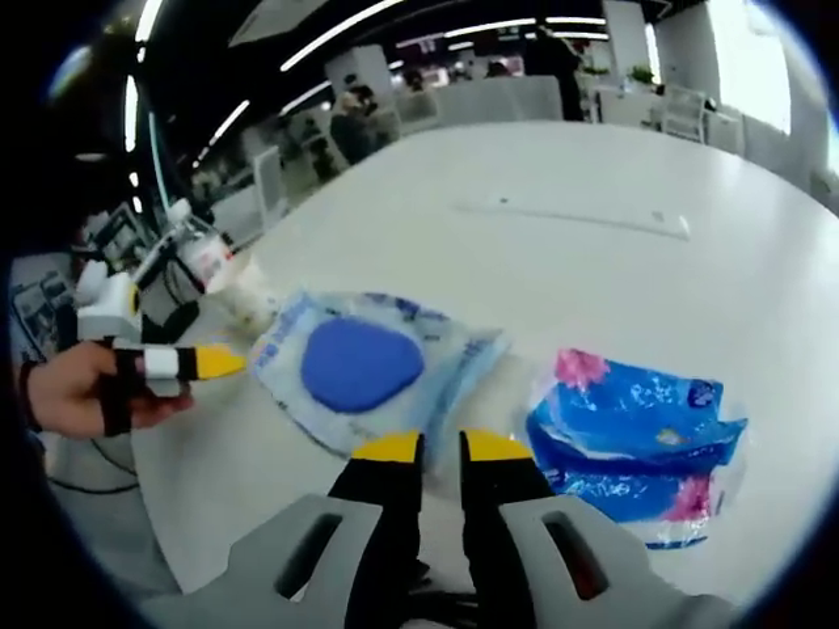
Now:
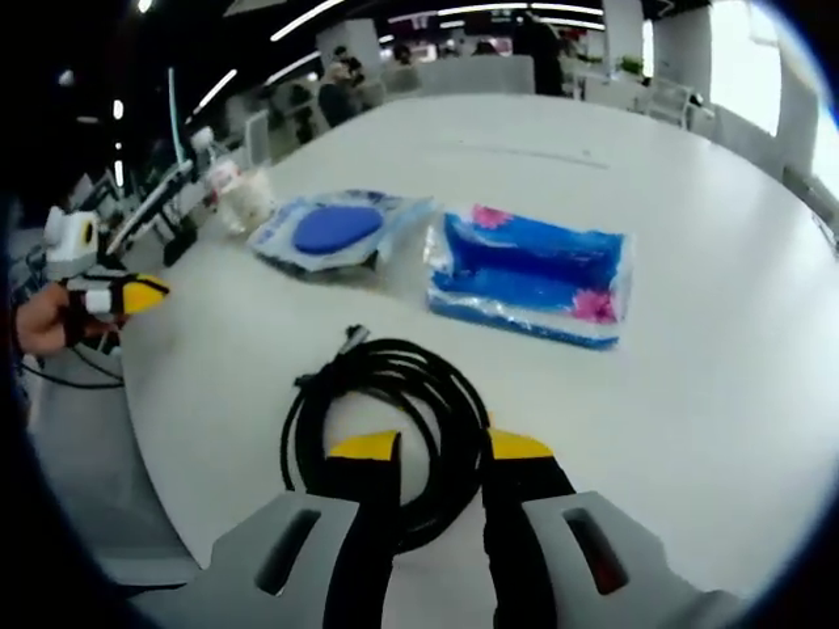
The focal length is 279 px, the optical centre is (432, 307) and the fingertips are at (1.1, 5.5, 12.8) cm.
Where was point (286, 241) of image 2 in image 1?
[294, 374]
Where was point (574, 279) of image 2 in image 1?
[679, 472]
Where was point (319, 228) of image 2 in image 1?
[336, 363]
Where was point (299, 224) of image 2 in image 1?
[309, 344]
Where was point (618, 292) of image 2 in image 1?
[720, 477]
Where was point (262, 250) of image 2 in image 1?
[265, 382]
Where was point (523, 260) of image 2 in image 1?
[631, 463]
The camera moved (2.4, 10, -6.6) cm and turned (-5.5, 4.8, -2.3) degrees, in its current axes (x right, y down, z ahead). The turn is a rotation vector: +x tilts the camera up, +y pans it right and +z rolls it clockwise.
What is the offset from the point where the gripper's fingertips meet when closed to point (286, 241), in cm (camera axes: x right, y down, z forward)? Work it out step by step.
Same point in image 1: (294, 374)
Lens distortion: too large to triangulate
Depth ≈ 27.1 cm
Right of the camera ≈ -16.1 cm
Down from the camera ≈ -7.2 cm
From the fingertips = (right, down, depth) − fingertips = (-16.1, -7.2, 27.1) − (1.1, 5.5, 12.8) = (-17.2, -12.7, 14.3) cm
Would the fingertips close on that exact spot? no
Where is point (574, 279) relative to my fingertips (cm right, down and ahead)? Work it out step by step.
Same point in image 1: (679, 472)
Lens distortion: too large to triangulate
Depth ≈ 16.5 cm
Right of the camera ≈ 9.3 cm
Down from the camera ≈ -1.8 cm
From the fingertips = (right, down, depth) − fingertips = (9.3, -1.8, 16.5) − (1.1, 5.5, 12.8) = (8.2, -7.3, 3.7) cm
Would the fingertips close on that exact spot? no
